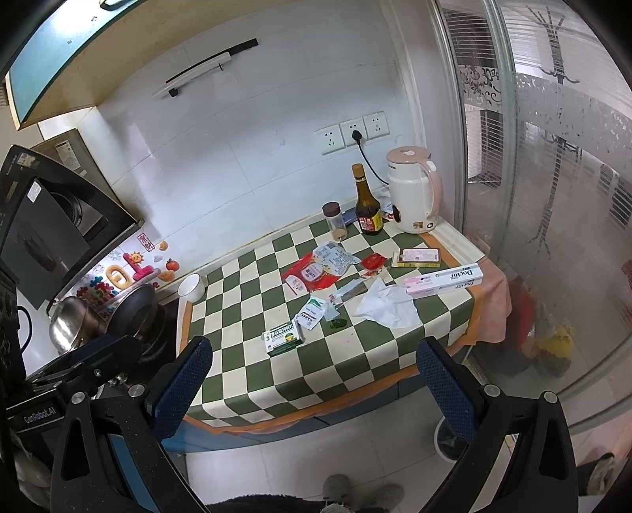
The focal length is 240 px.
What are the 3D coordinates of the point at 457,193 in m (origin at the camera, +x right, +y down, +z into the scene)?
(0.491, -0.259, 0.709)

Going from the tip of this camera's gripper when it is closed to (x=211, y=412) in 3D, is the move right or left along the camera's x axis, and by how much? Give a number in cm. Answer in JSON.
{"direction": "left", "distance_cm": 27.5}

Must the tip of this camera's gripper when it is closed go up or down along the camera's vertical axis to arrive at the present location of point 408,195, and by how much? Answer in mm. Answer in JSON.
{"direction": "up", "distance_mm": 242}

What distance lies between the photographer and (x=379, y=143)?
77.6 cm

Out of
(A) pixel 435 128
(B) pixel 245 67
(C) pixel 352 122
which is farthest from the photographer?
(C) pixel 352 122

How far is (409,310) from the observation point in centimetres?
54.4

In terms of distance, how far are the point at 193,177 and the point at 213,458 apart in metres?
1.463

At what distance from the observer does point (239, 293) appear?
2.566 feet

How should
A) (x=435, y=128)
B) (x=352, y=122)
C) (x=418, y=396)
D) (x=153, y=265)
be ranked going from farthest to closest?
(x=418, y=396) > (x=153, y=265) > (x=352, y=122) > (x=435, y=128)

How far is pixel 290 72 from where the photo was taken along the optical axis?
0.551m

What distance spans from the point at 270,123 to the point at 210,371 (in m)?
0.747

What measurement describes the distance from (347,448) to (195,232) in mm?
1163

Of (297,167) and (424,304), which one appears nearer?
(424,304)

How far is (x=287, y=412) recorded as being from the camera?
59.6 cm

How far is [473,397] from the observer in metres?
0.062

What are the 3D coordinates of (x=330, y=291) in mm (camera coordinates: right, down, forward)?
(45, 60, 670)

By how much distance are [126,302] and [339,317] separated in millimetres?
832

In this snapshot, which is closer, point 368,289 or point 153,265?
point 368,289

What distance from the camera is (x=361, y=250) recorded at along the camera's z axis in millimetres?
747

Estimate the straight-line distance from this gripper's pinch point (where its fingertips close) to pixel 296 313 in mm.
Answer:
534

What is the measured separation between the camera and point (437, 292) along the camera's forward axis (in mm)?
549

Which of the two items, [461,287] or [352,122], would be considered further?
[352,122]

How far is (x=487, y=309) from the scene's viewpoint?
54.8 centimetres

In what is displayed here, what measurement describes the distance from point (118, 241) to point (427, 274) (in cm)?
95.0

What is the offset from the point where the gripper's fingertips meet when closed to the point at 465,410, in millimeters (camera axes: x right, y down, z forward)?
(50, 12, -68)

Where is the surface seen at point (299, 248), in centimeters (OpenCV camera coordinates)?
(-4.9, -7.2, 84.3)

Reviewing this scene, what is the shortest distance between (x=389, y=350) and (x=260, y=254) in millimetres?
572
